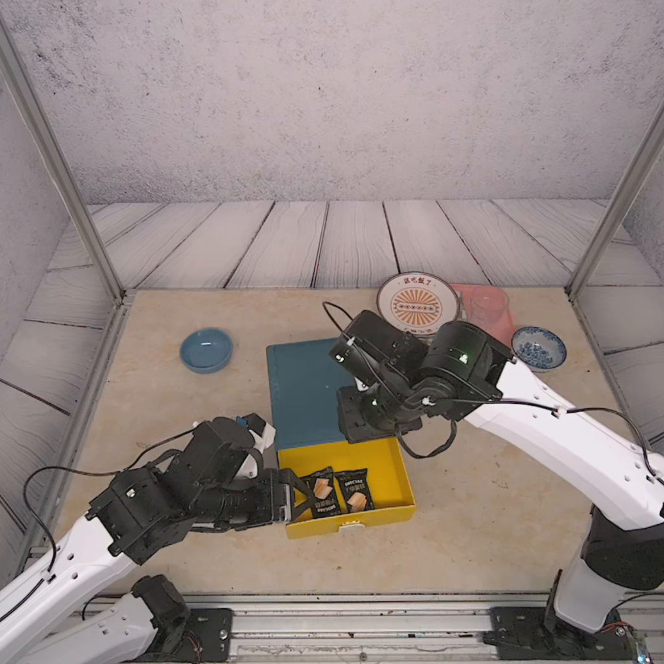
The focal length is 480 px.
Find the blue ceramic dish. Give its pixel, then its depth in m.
(207, 350), 1.102 m
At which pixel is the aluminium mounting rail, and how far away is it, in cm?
(268, 633), 76.1 cm
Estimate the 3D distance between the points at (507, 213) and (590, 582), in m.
0.789
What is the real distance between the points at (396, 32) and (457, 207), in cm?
40.2
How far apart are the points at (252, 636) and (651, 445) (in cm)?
85.9
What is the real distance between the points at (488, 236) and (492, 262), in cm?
8.6
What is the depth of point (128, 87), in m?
0.893
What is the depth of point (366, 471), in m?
0.759
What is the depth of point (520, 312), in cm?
119.2
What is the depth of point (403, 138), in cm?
97.2
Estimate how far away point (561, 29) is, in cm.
82.4
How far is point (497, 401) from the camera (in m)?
0.423
